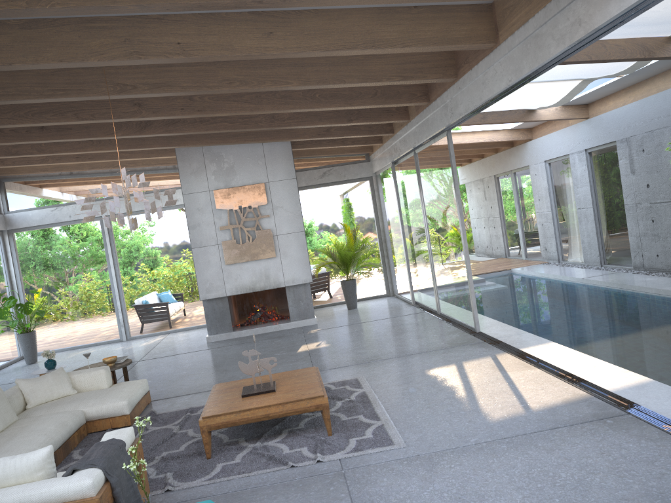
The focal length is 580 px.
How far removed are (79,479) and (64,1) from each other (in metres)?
3.02

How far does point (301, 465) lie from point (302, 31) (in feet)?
12.0

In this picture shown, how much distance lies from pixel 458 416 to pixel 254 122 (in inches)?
218

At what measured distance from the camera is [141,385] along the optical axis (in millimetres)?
6556

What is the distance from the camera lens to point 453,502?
338 cm

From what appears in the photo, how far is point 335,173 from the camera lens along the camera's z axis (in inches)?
499

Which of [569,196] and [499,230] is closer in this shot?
[569,196]

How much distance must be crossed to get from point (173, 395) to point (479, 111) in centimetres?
487

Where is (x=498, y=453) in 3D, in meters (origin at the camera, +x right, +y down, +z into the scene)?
(1.11, 1.37, 3.95)

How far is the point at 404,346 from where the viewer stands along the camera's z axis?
7.65 metres

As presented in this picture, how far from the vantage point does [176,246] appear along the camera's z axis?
489 inches

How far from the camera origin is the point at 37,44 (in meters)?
4.96

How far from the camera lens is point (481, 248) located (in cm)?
1906

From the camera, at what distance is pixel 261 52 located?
16.9 feet

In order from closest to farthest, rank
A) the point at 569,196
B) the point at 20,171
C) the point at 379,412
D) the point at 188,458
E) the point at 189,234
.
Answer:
the point at 188,458 → the point at 379,412 → the point at 189,234 → the point at 20,171 → the point at 569,196

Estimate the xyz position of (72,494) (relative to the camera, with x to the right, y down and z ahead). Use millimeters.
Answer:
(-1452, 1343, 3207)

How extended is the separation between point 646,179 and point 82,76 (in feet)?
30.0

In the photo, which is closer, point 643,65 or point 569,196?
point 643,65

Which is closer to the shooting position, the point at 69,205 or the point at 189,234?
the point at 189,234

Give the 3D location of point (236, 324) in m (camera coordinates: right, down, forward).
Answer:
(-1.95, 1.43, 11.39)

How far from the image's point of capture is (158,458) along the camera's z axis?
4811 millimetres

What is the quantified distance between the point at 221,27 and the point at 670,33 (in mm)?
5782

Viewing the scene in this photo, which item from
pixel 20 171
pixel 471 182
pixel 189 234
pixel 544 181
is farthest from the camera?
pixel 471 182
